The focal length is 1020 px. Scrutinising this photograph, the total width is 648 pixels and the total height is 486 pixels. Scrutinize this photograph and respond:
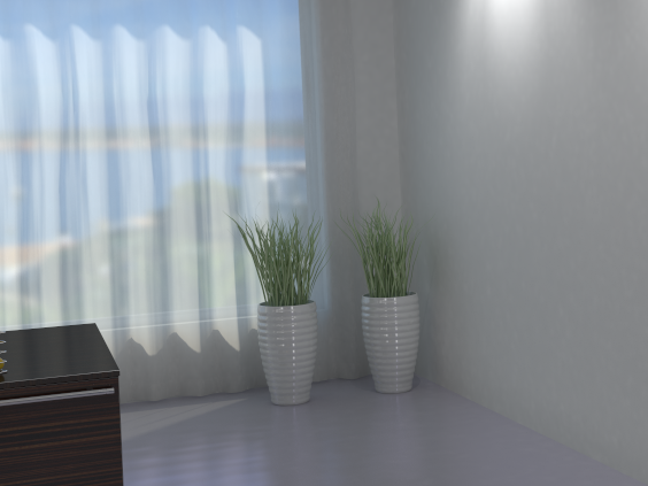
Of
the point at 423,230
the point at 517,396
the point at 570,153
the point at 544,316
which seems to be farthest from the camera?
the point at 423,230

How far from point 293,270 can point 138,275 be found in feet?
3.50

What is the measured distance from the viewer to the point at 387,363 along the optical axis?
22.4 ft

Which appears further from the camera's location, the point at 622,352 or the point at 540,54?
the point at 540,54

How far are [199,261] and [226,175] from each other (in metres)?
0.62

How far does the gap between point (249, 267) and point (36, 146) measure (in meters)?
1.64

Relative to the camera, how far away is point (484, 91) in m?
6.04

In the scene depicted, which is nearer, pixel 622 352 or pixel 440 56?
pixel 622 352

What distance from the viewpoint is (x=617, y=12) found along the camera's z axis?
15.1ft

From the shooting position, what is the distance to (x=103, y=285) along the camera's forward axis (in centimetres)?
691

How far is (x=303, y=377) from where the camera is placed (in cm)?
671

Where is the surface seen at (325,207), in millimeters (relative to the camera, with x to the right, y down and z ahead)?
(15, -259, 7382)

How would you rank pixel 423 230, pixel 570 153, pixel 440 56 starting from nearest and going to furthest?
pixel 570 153 → pixel 440 56 → pixel 423 230

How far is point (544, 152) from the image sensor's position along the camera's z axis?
538cm

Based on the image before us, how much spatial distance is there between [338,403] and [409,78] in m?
2.33

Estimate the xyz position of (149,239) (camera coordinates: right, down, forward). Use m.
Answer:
(-1.17, -0.03, 6.98)

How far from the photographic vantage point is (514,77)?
5.66 m

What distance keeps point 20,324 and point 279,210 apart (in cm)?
186

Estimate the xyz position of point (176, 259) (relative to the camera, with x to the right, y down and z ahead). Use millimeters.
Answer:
(-1005, 105, 7088)

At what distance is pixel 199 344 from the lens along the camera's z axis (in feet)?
23.3

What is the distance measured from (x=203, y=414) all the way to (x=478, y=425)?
1.80 metres

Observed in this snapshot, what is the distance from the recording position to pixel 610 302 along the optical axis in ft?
15.9

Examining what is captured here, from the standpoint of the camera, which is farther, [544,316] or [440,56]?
[440,56]
